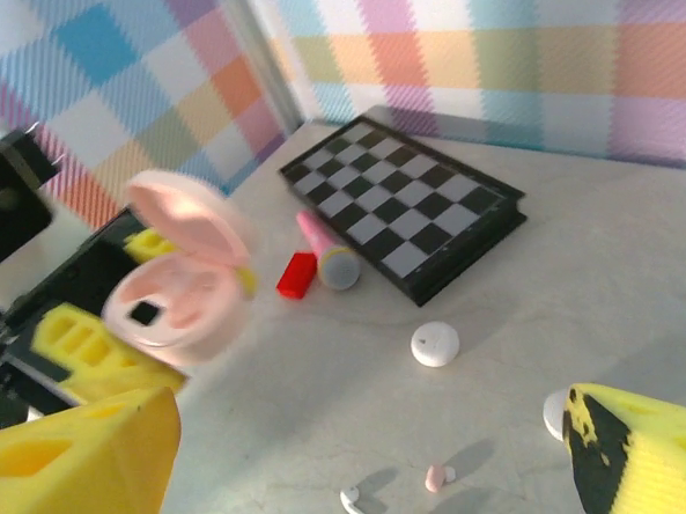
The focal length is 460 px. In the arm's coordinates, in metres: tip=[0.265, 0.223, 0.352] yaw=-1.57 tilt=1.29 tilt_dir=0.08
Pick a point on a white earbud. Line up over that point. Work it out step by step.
White earbud: at (348, 496)
Spot straight below the gripper: below the picture
Error right in the picture ≈ -0.112 m
Error up in the picture ≈ 0.092 m
Picture right, in the arm's axes = (cos(yaw), sin(yaw)) = (cos(-1.57), sin(-1.57)) = (0.001, -1.000)
Picture up, in the arm's axes = (-sin(yaw), cos(yaw)) = (1.000, 0.001)
Move = error right · picture right + error up · picture up = -0.112 · (0.001, -1.000) + 0.092 · (1.000, 0.001) = (0.092, 0.112) m
New position = tip + move = (0.265, 0.223) + (0.092, 0.112) = (0.357, 0.335) m
Distance to move = √(0.092² + 0.112²) = 0.145 m
Lined up already (within 0.02 m)? 0.145 ≥ 0.02, so no
